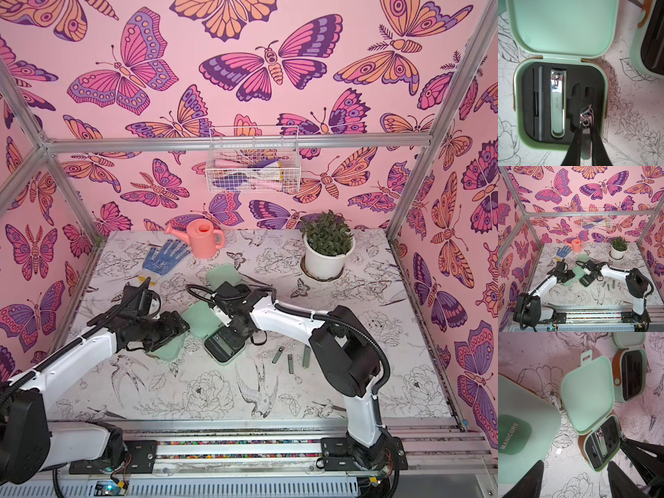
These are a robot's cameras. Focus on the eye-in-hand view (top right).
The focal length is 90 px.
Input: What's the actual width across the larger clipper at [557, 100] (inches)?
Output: 0.7 in.
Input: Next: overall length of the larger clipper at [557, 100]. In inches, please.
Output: 3.3 in.
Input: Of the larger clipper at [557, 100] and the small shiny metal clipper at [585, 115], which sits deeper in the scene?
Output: The larger clipper.
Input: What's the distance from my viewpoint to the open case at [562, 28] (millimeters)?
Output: 97 mm.
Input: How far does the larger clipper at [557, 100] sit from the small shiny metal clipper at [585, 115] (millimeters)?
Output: 43 mm.
